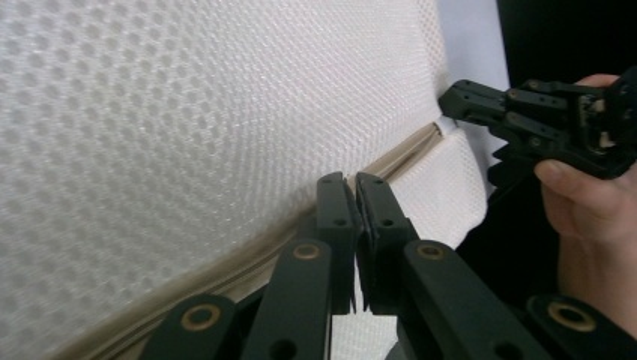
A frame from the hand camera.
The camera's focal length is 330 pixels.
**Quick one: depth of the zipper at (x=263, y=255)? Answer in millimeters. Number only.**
104

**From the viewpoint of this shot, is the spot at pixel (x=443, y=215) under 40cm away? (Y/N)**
Y

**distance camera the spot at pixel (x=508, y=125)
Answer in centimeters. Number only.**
22.3

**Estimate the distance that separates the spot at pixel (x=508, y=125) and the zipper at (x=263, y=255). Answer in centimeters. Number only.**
19.9

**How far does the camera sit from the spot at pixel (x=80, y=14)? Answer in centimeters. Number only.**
8.3

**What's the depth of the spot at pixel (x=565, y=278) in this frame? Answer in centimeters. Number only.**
31.5

